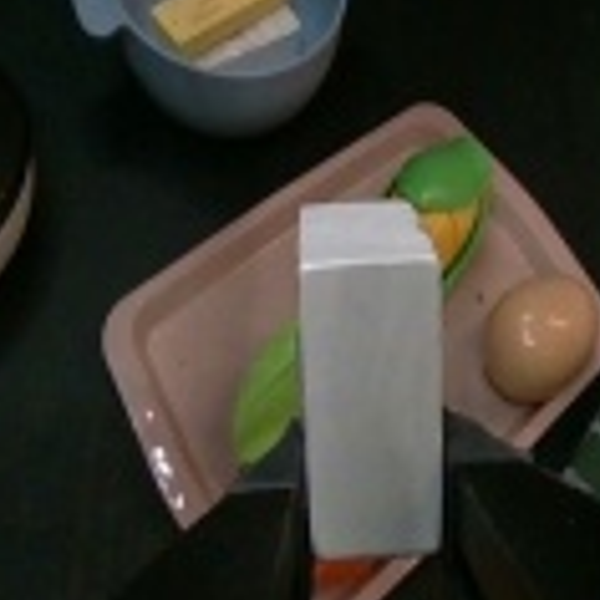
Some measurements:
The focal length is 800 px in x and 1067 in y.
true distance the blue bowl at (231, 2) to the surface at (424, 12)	5.3 inches.
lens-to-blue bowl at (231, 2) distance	17.5 inches.
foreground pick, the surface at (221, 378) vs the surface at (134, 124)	The surface at (221, 378).
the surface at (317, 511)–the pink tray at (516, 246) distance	13.0 inches.
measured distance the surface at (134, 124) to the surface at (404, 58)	6.5 inches.
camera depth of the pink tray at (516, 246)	16.7 inches.
